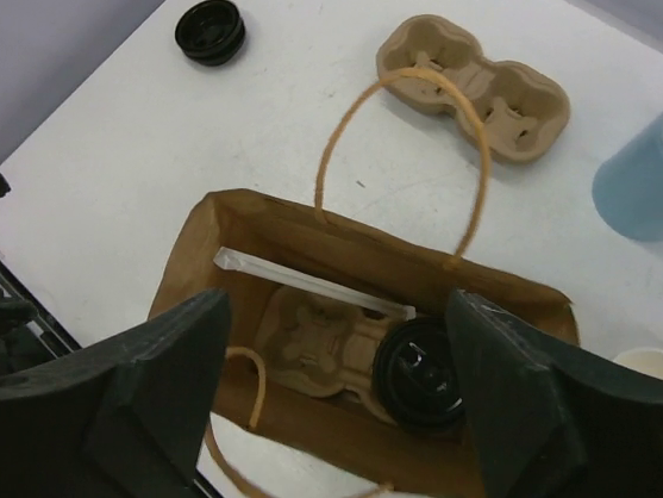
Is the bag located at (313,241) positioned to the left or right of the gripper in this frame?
Left
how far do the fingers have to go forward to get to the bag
4.3 in
